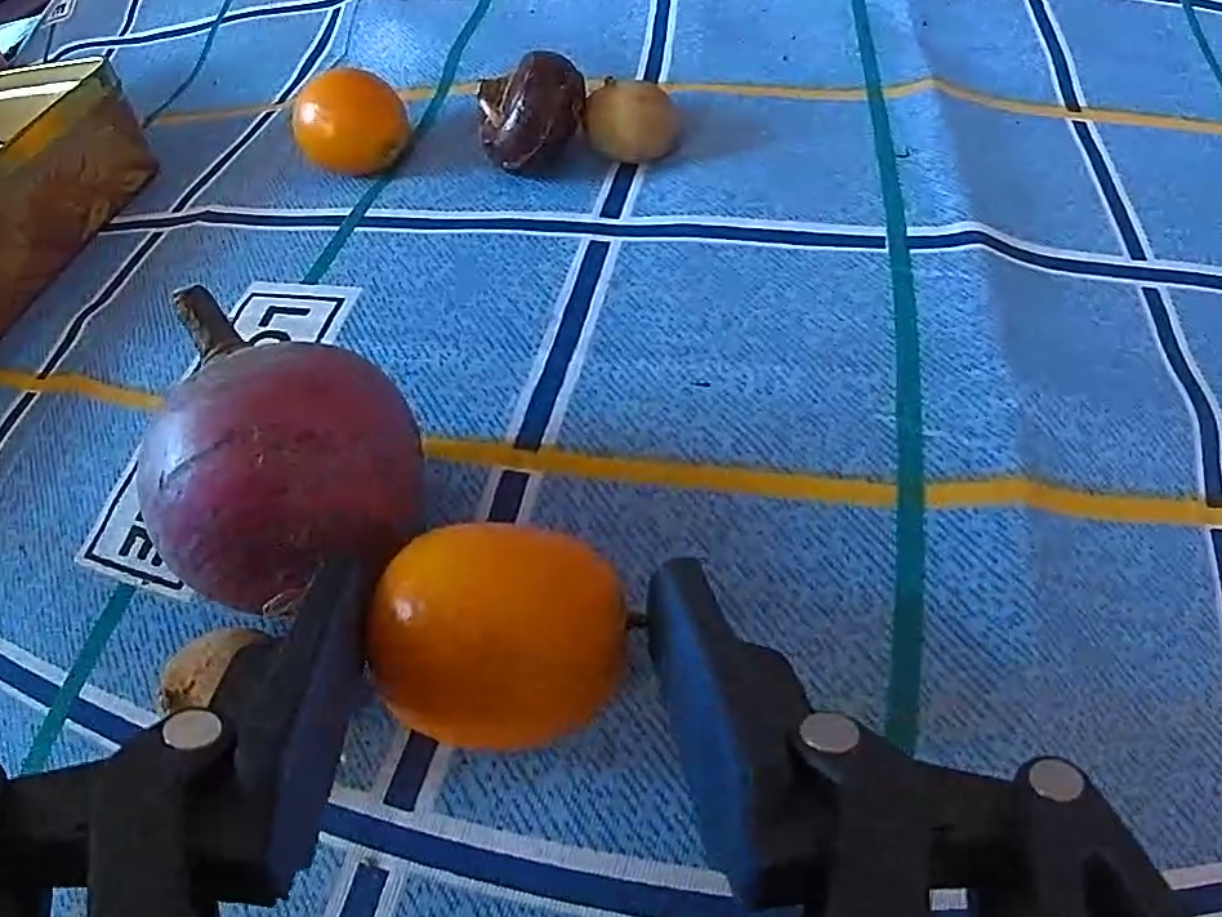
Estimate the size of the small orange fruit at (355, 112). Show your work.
True size ≈ 3.4 cm
Edges: (327, 169), (374, 75)
Size in the image = √((374 - 327)² + (169 - 75)²) = 105 px
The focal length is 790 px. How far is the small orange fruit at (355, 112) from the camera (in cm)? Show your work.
Distance = focal length · true size / size in the image = 790 · 3.4 / 105 = 25.6 cm
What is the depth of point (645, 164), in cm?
23.0
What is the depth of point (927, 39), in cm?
24.3
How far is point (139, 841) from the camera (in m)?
0.058
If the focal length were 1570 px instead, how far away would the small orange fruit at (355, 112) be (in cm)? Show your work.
Distance = focal length · true size / size in the image = 1570 · 3.4 / 105 = 50.8 cm
